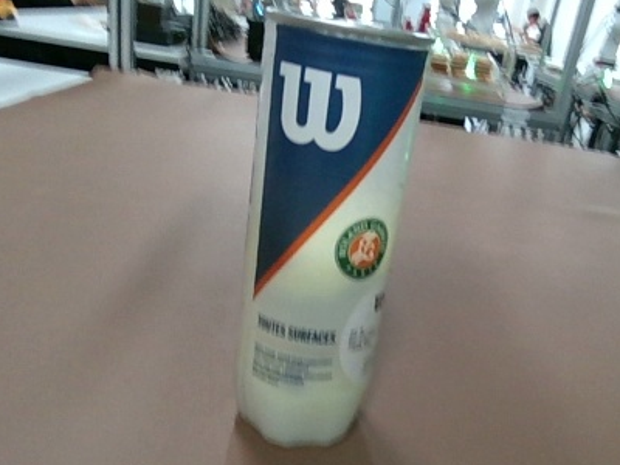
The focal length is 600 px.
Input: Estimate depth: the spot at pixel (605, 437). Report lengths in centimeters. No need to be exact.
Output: I'd say 35 cm.
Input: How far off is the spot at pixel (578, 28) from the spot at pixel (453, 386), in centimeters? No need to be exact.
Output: I get 189 cm.
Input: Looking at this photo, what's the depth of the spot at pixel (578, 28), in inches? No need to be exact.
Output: Looks like 76 in.
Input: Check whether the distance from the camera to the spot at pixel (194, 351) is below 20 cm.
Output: No.
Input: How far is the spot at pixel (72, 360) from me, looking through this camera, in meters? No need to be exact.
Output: Around 0.37 m.
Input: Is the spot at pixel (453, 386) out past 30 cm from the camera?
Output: Yes.
